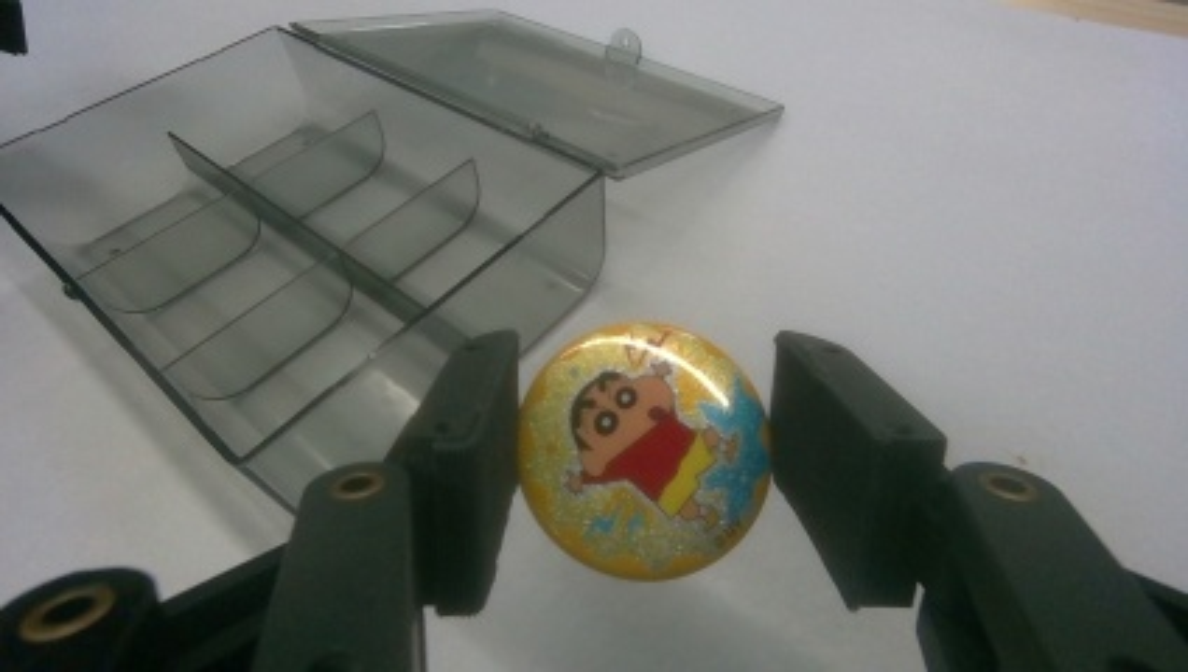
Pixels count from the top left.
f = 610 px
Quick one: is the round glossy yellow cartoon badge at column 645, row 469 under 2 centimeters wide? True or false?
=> false
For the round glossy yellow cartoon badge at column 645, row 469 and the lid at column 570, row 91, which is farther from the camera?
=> lid
